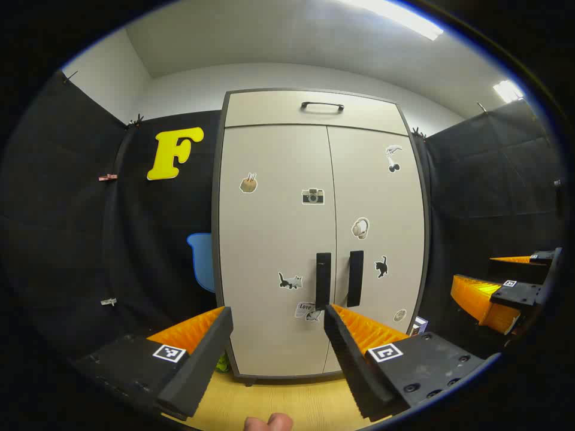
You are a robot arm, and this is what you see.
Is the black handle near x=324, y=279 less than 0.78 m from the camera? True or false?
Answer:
True.
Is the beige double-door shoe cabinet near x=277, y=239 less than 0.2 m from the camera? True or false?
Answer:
False.
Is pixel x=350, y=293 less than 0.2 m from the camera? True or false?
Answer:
False.
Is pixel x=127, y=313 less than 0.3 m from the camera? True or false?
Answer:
False.
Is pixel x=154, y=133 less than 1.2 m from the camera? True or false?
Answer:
True.
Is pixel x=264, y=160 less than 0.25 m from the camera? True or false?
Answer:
False.
